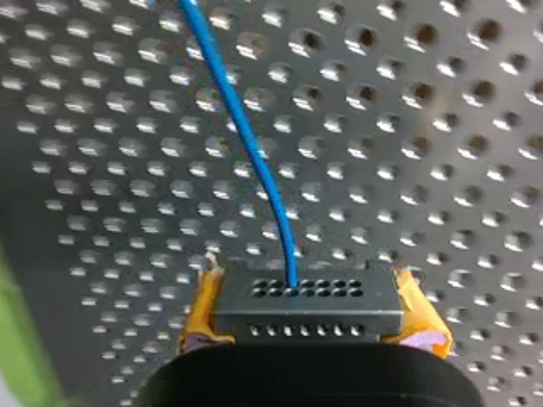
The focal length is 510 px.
How far away does point (304, 209) sit from the point where this was shot, in centimeters?
It's 21.7 cm away.
Let me know the depth of the black connector seen at (307, 319). Use centimeters.
Looks like 10.9 cm.
From this vantage point, how far off is the desk seen at (487, 170), in centimeters?
Estimated at 18.7 cm.
Which is closest to the camera between point (430, 316) and point (170, 90)?
That would be point (430, 316).
Which has the larger distance to the camera, point (19, 182) or point (336, 117)?
Point (19, 182) is the farther one.
I'm wondering how far the desk seen at (487, 170) is from the black connector seen at (307, 319). Use centimeters.
Best guess: 11.2 cm.
